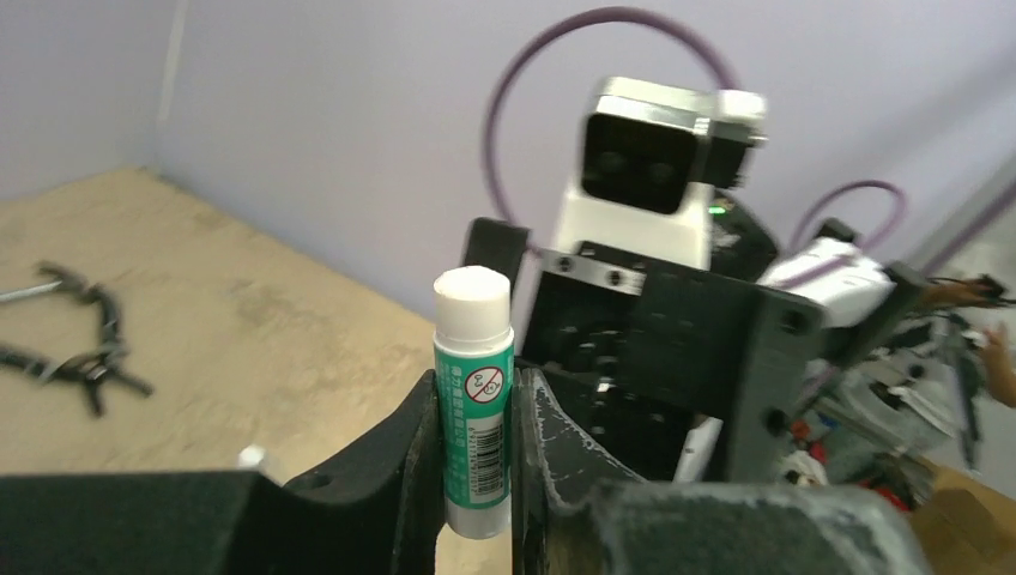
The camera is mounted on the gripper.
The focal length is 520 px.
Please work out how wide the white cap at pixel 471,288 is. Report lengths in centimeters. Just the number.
1.7
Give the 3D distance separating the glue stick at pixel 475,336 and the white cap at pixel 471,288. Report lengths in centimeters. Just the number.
1.1
